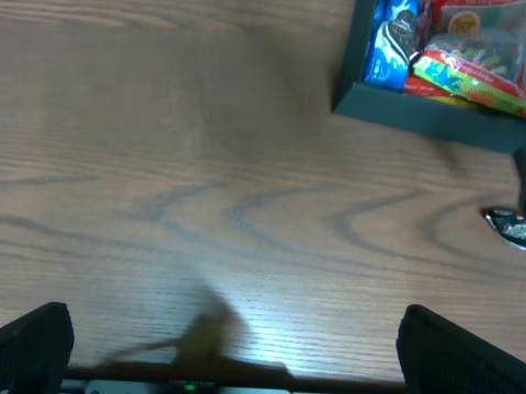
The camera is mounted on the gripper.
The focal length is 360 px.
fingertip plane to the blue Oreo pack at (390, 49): 27.0 centimeters
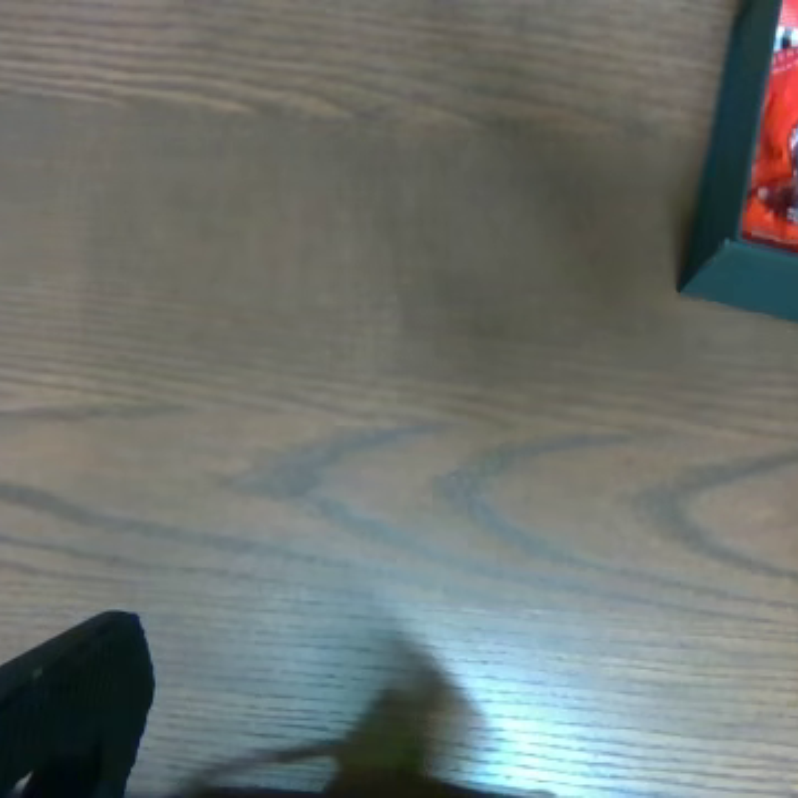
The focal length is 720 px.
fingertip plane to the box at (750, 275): 28.2 centimeters
